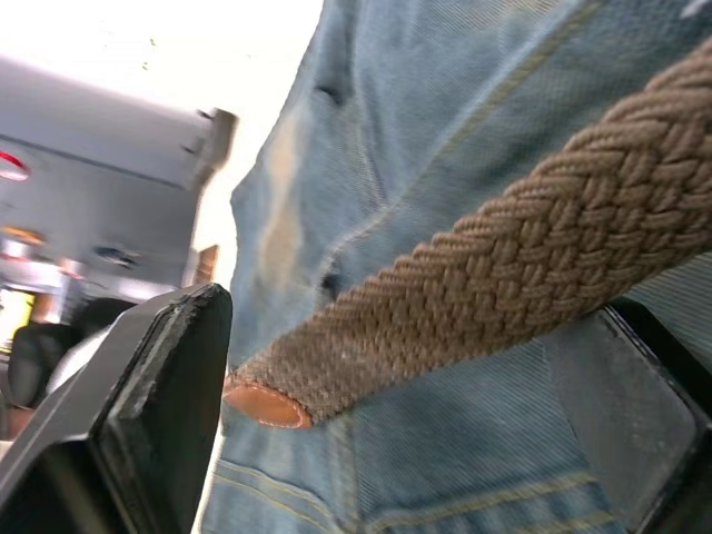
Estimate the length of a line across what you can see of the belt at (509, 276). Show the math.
Actual size ≈ 2.7 cm
Edges: (467, 216), (547, 330)
Size in the image = √((547 - 467)² + (330 - 216)²) = 139 px
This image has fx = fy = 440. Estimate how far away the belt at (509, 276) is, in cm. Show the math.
Distance = focal length × actual size / size in the image = 440 × 2.7 / 139 = 8.5 cm
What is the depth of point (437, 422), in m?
0.135
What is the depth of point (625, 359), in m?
0.067
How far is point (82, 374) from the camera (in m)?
0.061
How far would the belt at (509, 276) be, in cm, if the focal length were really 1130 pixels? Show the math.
Distance = focal length × actual size / size in the image = 1130 × 2.7 / 139 = 21.9 cm
